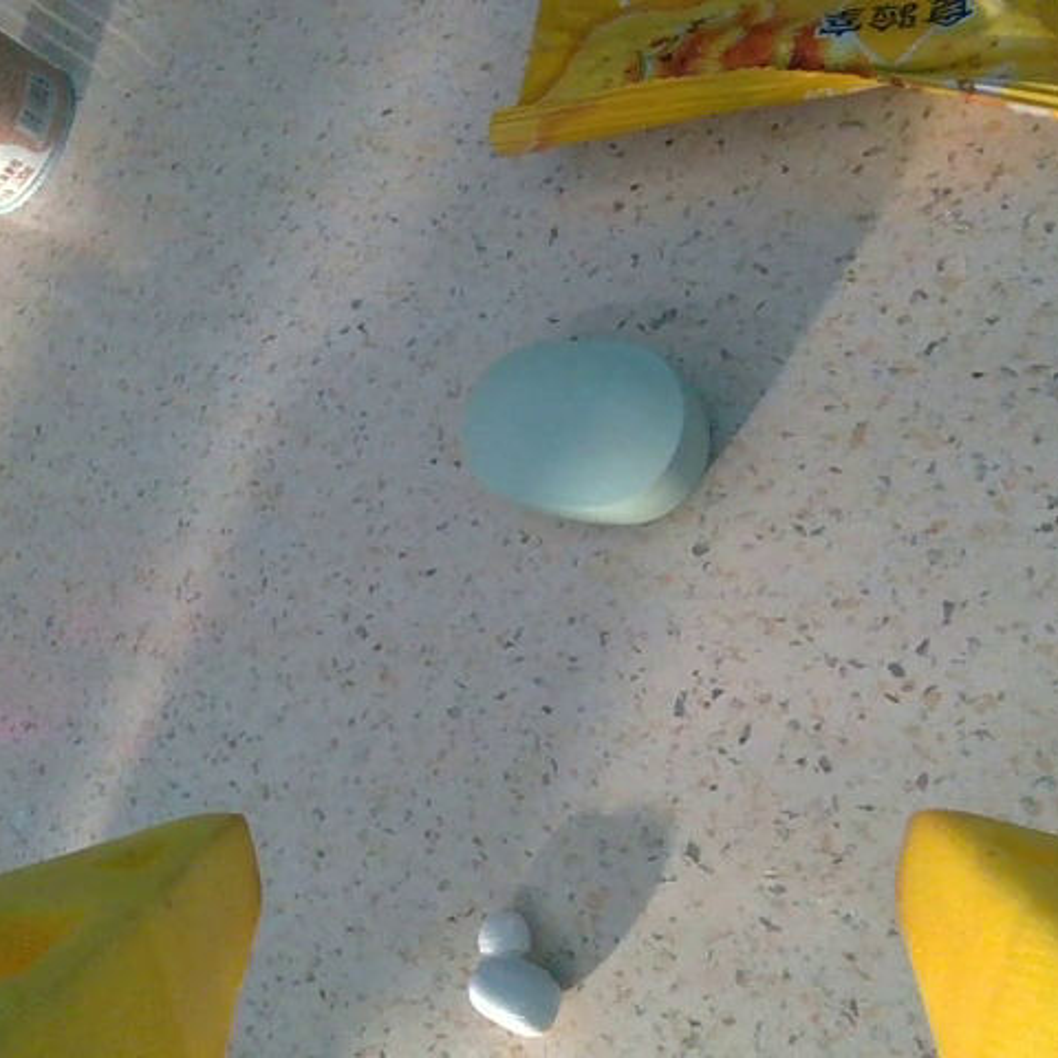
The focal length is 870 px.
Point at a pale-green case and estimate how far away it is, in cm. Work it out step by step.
Location: (587, 430)
Opposite edges: (465, 411), (710, 446)
Size in pixels = √((710 − 465)² + (446 − 411)²) = 247 px
Physical size ≈ 6.0 cm
Depth = focal length × physical size ÷ size in pixels = 870 × 6.0 ÷ 247 = 21.1 cm
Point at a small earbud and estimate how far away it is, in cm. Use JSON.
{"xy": [512, 981], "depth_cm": 19.0}
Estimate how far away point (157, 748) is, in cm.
27.8
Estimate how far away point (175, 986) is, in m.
0.076
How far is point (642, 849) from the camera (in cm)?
19.4
